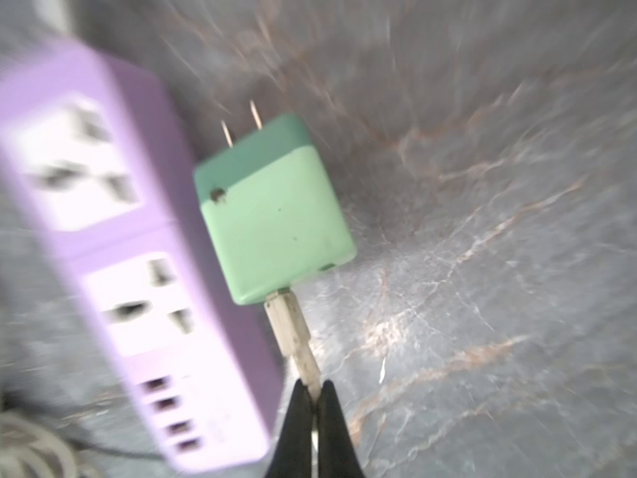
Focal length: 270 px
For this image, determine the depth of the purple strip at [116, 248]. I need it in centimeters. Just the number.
9.8

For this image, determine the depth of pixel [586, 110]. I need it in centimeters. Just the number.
10.2

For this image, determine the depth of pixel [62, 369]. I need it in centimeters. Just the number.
15.2

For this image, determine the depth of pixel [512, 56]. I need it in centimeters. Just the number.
9.9

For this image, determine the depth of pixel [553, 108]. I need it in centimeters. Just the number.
10.2

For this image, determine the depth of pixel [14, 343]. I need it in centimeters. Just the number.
14.9

